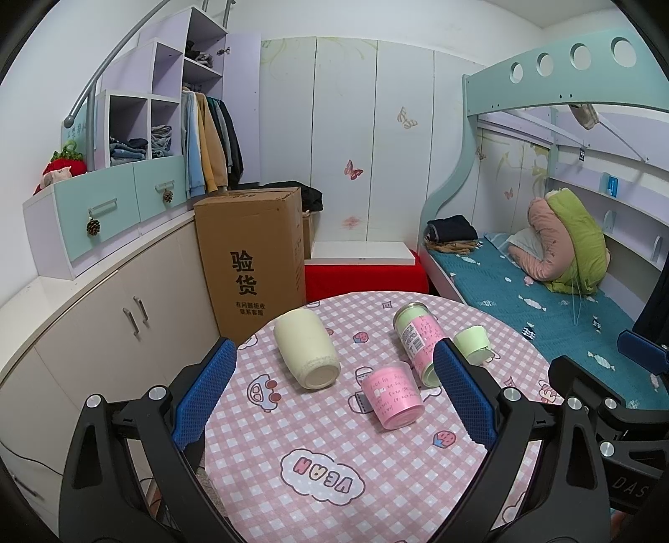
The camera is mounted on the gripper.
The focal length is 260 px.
Q: Estimate, in the real 3D scene, the distance from the spot at column 231, row 364 to the spot at column 499, row 404. Use mm. No need to be exact.
A: Straight-line distance, the spot at column 231, row 364 to the spot at column 499, row 404: 109 millimetres.
Q: How far away does the spot at column 156, row 349 sit from the point where this was shot? Use mm. No need to be exact.
A: The estimated depth of the spot at column 156, row 349 from the camera is 734 millimetres.
Q: Between the spot at column 430, row 102 and the spot at column 254, row 398, which is at greater depth?
A: Seen from the camera, of the spot at column 430, row 102 and the spot at column 254, row 398 the further one is the spot at column 430, row 102.
Q: Check if the spot at column 231, row 364 is closer to camera than the spot at column 534, row 370.
A: Yes.
Q: The spot at column 369, row 168 — depth? Use mm. No need to be exact.
A: Relative to the camera, the spot at column 369, row 168 sits at a depth of 1581 millimetres.
Q: Say the depth of the spot at column 499, row 404. Use mm. No need to be exact.
A: The camera's distance to the spot at column 499, row 404 comes out to 62 millimetres.
